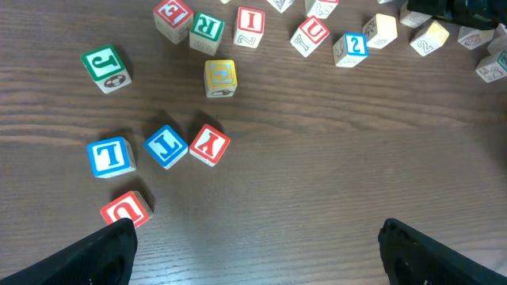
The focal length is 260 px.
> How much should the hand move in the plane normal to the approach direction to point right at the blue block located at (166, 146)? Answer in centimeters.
left: 8.2cm / down: 3.7cm
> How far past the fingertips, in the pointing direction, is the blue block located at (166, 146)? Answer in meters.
about 0.143m
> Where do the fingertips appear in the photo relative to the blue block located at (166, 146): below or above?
below
